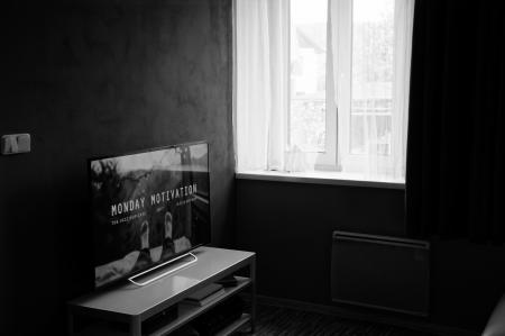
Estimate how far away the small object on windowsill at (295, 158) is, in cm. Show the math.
Opposite edges: (295, 144), (295, 172)
True size ~ 18.8 cm
Size in the image = 172 - 144 = 28 px
Focal length ~ 620 px
Depth = focal length * true size / size in the image = 620 * 18.8 / 28 = 416.3 cm
